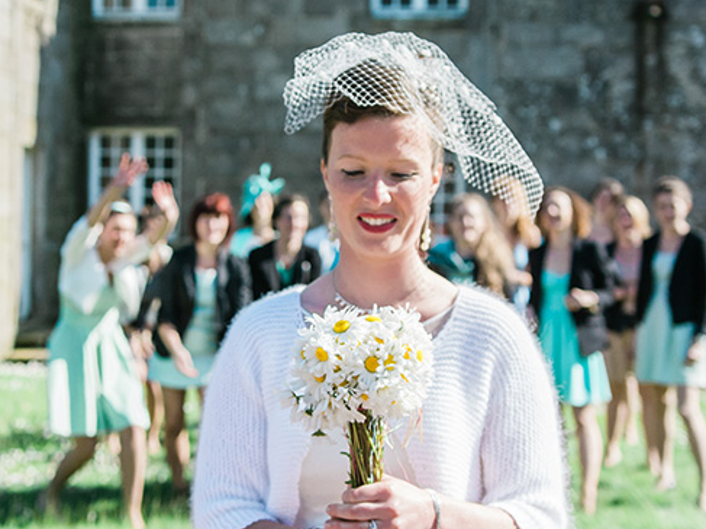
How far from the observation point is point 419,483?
229 centimetres

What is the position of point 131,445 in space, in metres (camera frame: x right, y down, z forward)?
(-1.34, 1.10, 6.85)

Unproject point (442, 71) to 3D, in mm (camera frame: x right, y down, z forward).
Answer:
(196, -420, 2434)

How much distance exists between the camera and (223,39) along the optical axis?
16.9 m

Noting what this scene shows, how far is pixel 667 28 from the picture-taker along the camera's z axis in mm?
16333

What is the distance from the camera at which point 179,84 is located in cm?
1708

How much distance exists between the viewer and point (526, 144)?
1642 centimetres

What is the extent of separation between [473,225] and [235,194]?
986cm

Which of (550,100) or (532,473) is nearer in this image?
(532,473)

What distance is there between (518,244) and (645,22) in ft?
28.3

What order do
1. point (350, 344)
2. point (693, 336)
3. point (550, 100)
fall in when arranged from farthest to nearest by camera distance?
point (550, 100) > point (693, 336) > point (350, 344)

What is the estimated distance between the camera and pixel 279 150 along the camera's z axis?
55.0 ft

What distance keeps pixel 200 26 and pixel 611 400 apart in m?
10.4

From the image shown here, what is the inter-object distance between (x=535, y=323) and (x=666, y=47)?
9.97m

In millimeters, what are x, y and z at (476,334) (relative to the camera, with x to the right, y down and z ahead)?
(258, 146, 2349)

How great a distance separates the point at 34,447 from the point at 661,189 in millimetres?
5268

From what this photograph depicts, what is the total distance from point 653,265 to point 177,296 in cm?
336

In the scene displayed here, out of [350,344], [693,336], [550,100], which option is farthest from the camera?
[550,100]

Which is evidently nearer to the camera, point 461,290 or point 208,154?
point 461,290

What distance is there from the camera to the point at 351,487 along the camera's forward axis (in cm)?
215

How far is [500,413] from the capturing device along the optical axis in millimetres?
2331

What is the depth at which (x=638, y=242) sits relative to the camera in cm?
907

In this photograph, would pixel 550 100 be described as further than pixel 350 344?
Yes
